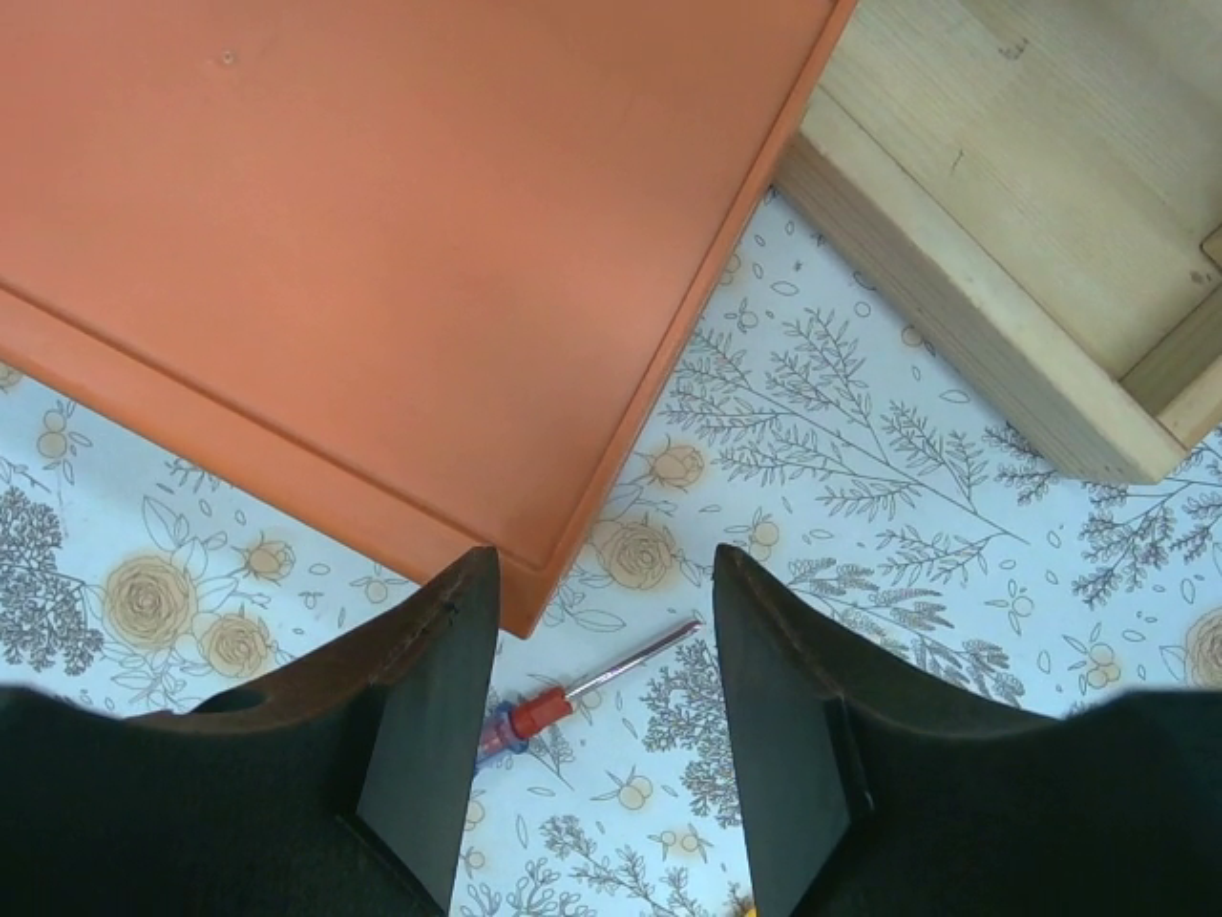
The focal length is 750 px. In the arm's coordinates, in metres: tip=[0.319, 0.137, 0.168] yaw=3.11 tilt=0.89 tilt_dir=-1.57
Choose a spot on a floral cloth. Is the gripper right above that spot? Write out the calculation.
Floral cloth: at (812, 438)
Where the gripper would land: (624, 520)
Gap right in the picture ≈ 0.075 m
Gap up in the picture ≈ 0.033 m
Picture right, in the arm's axes = (cos(yaw), sin(yaw)) = (cos(3.11), sin(3.11)) = (-1.000, 0.032)
Picture up, in the arm's axes = (-sin(yaw), cos(yaw)) = (-0.032, -1.000)
Move = gap right × picture right + gap up × picture up = 0.075 × (-1.000, 0.032) + 0.033 × (-0.032, -1.000) = (-0.076, -0.031) m
Target = tip + move = (0.319, 0.137) + (-0.076, -0.031) = (0.243, 0.106) m
Length of the move = √((-0.076)² + (-0.031)²) = 0.082 m
Lined up (within 0.02 m)? 0.082 ≥ 0.02, so no
